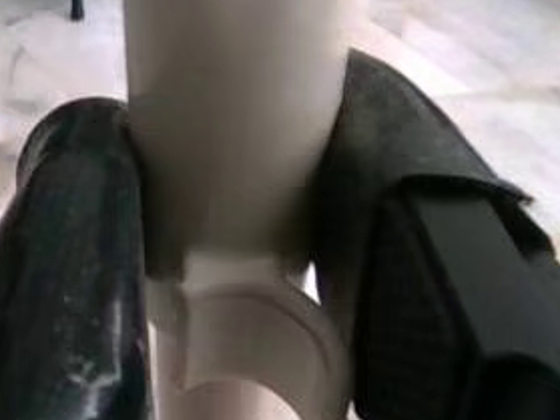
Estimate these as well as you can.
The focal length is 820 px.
Is the spot at pixel column 27, row 83 further away from the camera than the spot at pixel column 147, row 127? Yes or no?
yes
From the camera, how far is the spot at pixel column 229, row 7? [metres] Leave out the unit.
0.068
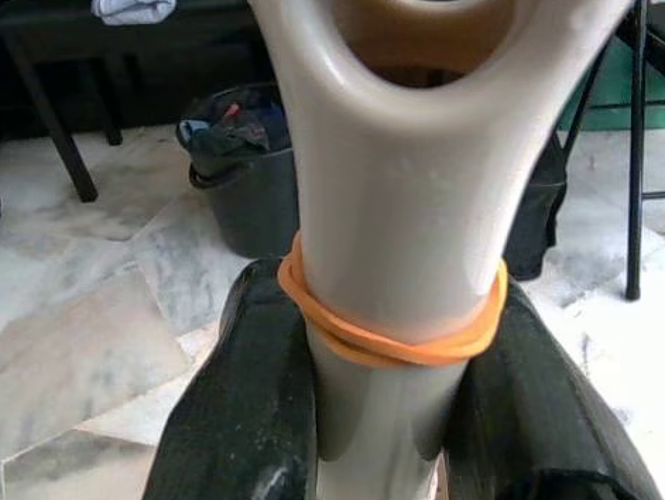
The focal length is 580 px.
Is the spot at pixel column 225, row 215 further away from the camera than the spot at pixel column 264, row 317? Yes or no?
yes
From the camera, how far is the spot at pixel column 372, row 110? [metres] Leave out the unit.
0.060
